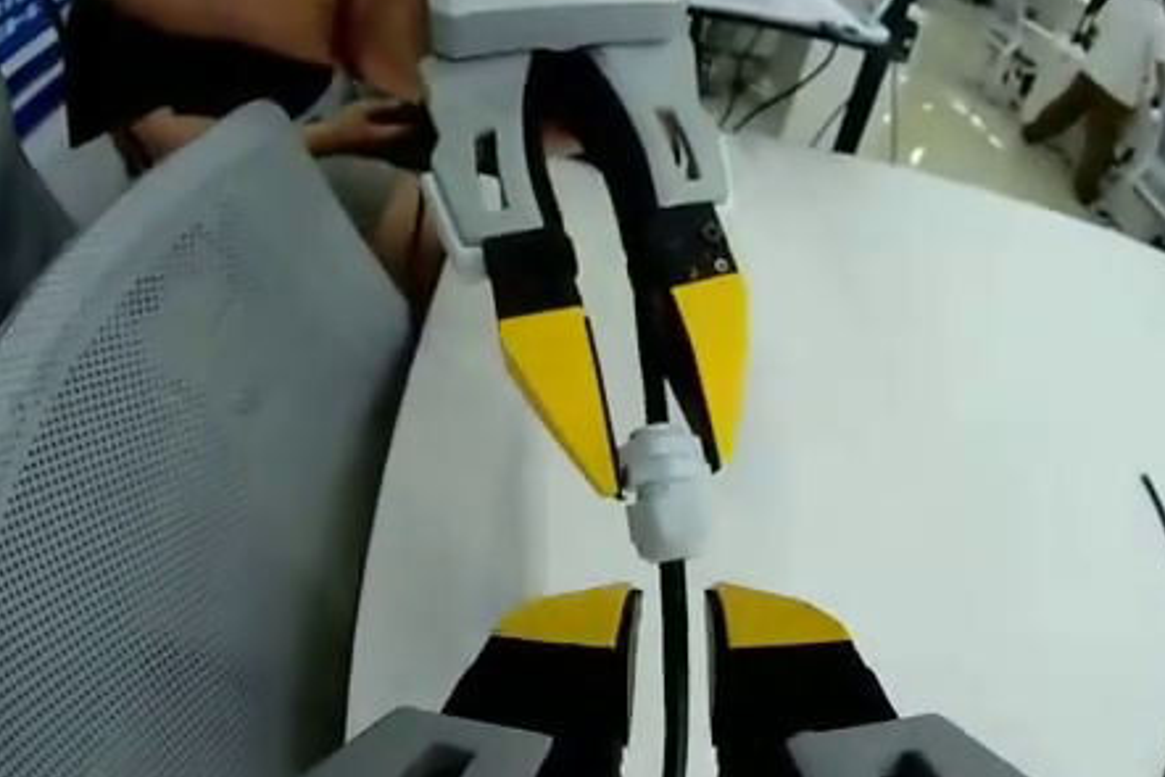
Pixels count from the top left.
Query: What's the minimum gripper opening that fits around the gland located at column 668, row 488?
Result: I'd estimate 20 millimeters.
